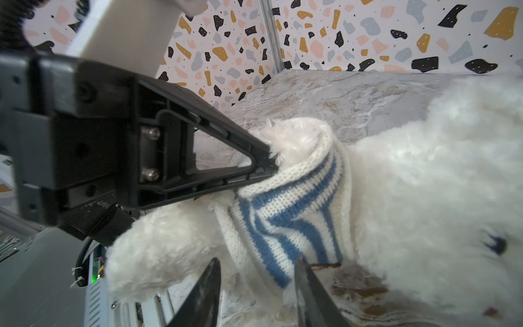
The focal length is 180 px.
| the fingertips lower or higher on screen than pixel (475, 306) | Higher |
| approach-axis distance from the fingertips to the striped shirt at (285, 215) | 1.6 cm |
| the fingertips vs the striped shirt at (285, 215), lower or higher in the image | Lower |
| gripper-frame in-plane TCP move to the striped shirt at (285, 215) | Right by 1.6 cm / up by 1.7 cm |
